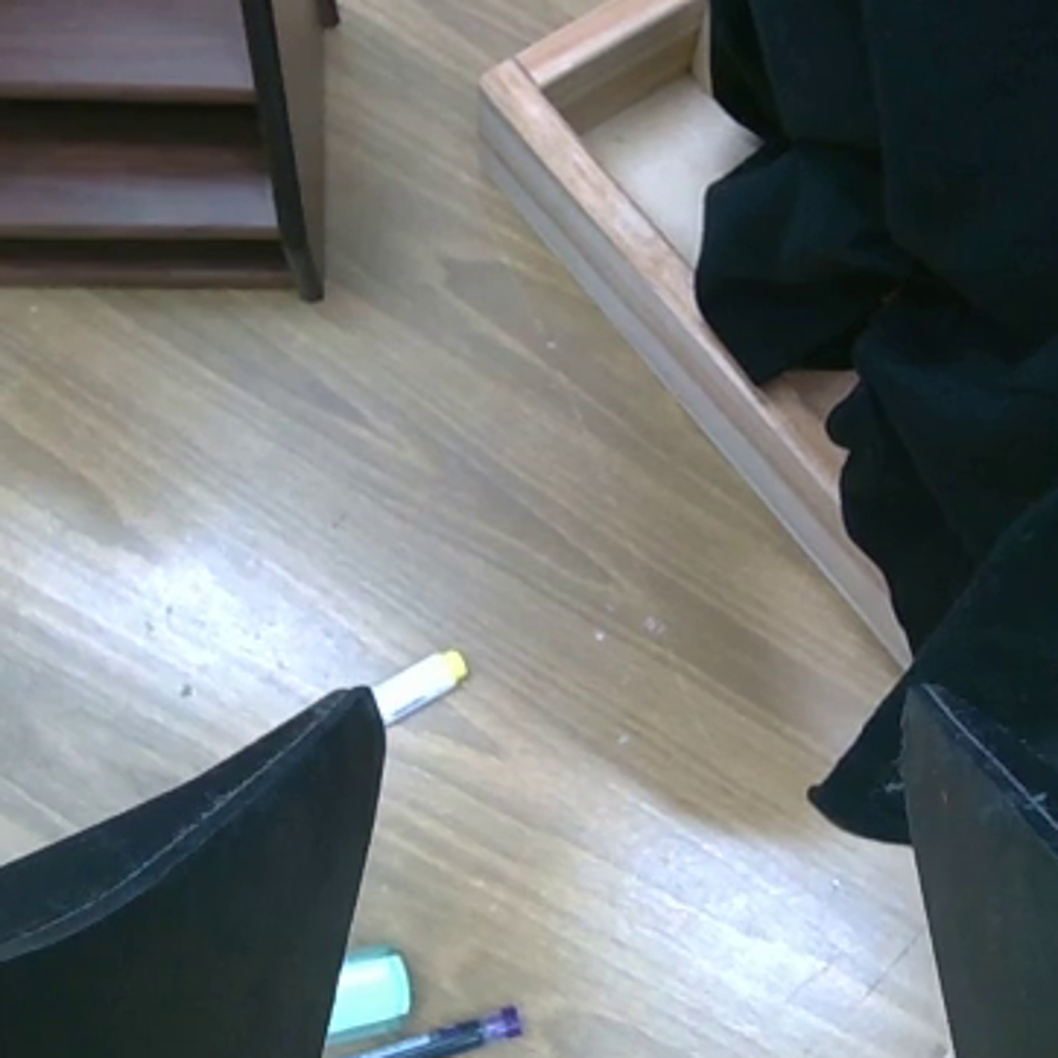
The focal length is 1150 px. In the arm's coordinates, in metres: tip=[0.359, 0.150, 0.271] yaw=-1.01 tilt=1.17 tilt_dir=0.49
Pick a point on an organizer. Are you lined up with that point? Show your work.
Organizer: at (27, 74)
Going straight down, the gripper lands at: (542, 838)
Gap right in the image ≈ -0.164 m
Gap up in the image ≈ 0.215 m
Image right, in the arm's axes = (cos(yaw), sin(yaw)) = (cos(-1.01), sin(-1.01)) = (0.532, -0.847)
Image up, in the arm's axes = (-sin(yaw), cos(yaw)) = (0.847, 0.532)
Move = gap right * image right + gap up * image up = -0.164 * (0.532, -0.847) + 0.215 * (0.847, 0.532) = (0.095, 0.253) m
Target = tip + move = (0.359, 0.150) + (0.095, 0.253) = (0.454, 0.403) m
Distance to move = sqrt(0.095^2 + 0.253^2) = 0.270 m
Lined up (within 0.02 m)? 0.270 >= 0.02, so no
